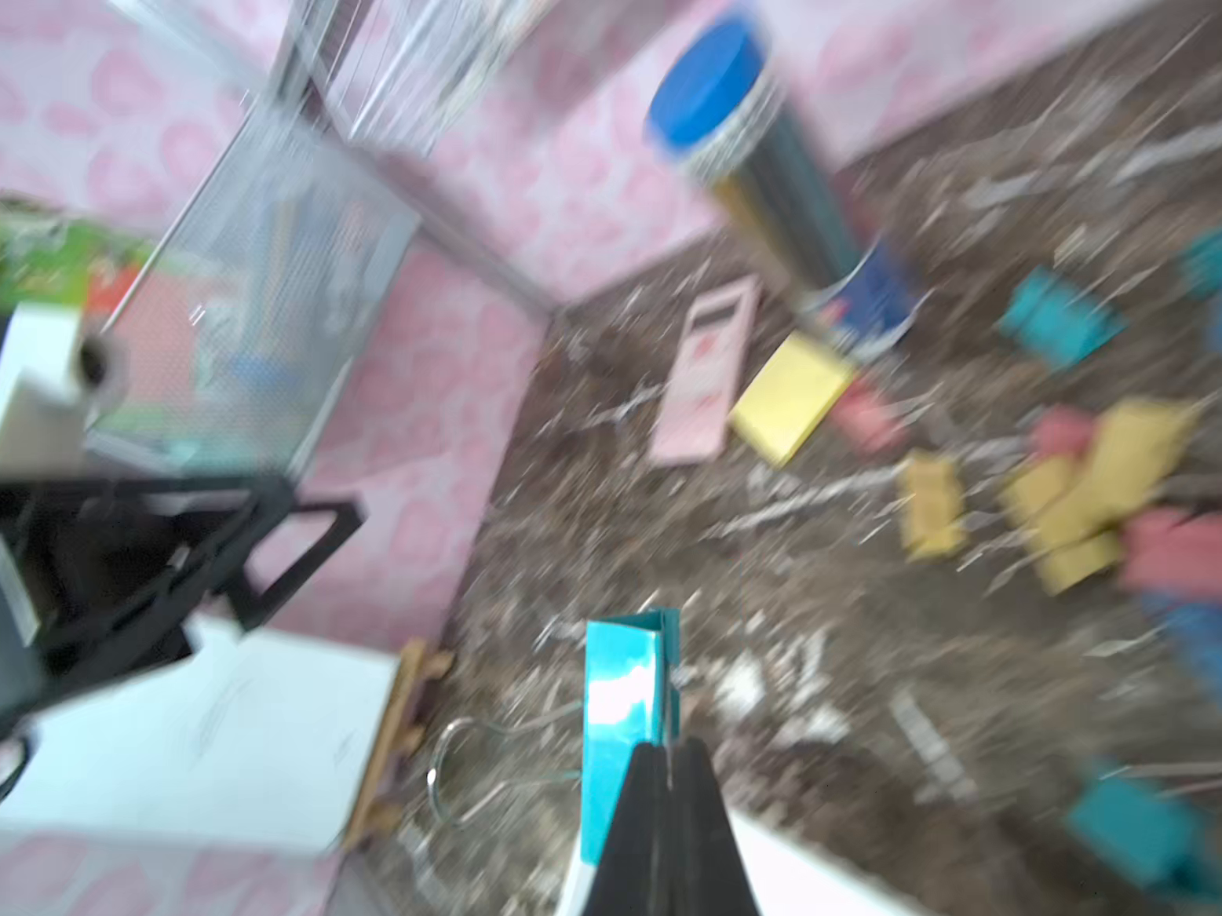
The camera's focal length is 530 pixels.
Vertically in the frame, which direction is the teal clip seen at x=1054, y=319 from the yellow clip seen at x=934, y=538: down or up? Up
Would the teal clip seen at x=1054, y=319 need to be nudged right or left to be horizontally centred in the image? Left
